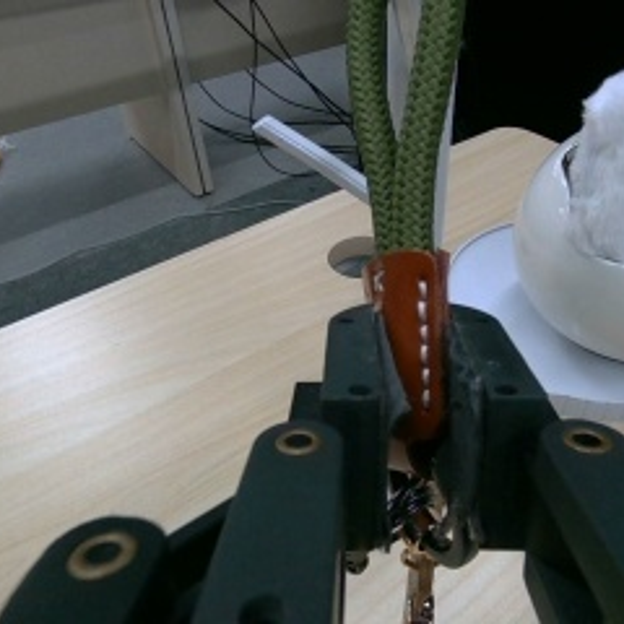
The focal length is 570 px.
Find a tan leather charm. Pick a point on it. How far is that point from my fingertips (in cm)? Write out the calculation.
Where the fingertips would meet: pixel (414, 349), depth ≈ 11.4 cm
Tan leather charm: pixel (406, 274), depth ≈ 9.2 cm
Forward = object depth - fingertip depth = 9.2 - 11.4 = -2.2 cm
Right of the fingertips ≈ -0.3 cm
Down from the fingertips ≈ -1.4 cm
Straight-line distance = sqrt(forward^2 + right^2 + down^2) = sqrt((-2.2)^2 + (-0.3)^2 + (-1.4)^2) = 2.6 cm
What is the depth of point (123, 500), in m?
0.263
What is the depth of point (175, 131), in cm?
157.5
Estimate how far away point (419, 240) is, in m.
0.093
